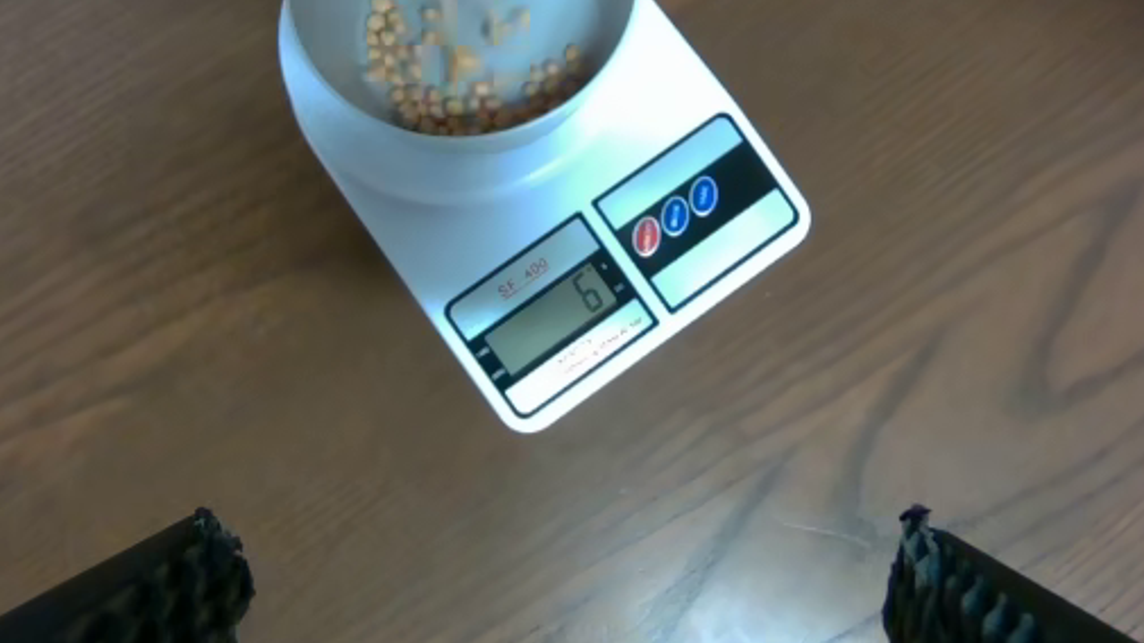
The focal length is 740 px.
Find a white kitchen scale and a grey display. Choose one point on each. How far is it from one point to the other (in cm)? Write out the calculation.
White kitchen scale: at (569, 241), depth ~ 29.6 cm
Grey display: at (578, 297), depth ~ 29.5 cm
Difference across the image ~ 2.3 cm
Depth difference = 29.6 - 29.5 = 0.1 cm
Distance = sqrt(difference across the image**2 + depth difference**2) = sqrt(2.3**2 + 0.1**2) = 2.3 cm
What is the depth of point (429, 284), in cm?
29.2
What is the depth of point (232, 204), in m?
0.32
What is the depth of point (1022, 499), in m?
0.30
